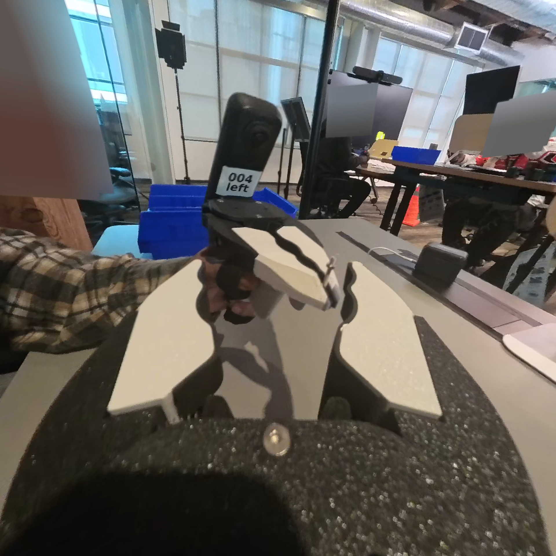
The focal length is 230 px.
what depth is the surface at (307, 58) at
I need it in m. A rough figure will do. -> 4.3
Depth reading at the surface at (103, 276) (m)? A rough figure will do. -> 0.3
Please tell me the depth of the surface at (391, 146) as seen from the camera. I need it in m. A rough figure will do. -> 2.6
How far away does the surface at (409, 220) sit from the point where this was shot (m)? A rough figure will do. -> 3.6
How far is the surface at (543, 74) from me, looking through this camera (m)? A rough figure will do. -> 4.6
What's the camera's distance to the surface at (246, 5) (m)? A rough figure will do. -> 3.7
